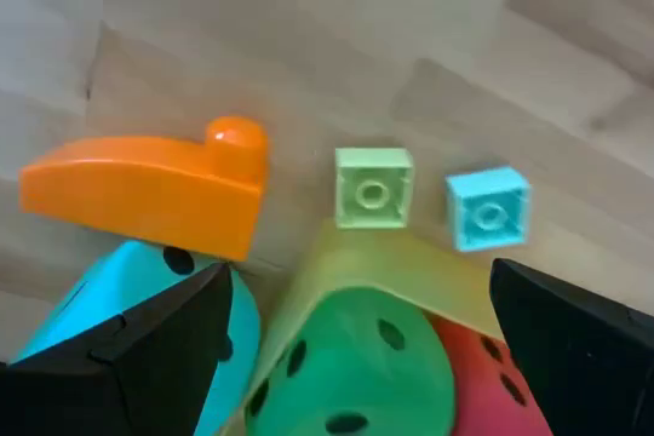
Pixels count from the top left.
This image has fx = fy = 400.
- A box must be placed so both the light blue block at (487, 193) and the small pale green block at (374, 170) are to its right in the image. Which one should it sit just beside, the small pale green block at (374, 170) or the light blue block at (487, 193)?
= the small pale green block
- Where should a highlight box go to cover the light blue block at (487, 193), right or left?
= right
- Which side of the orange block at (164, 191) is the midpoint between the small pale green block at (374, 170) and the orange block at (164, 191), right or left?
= right
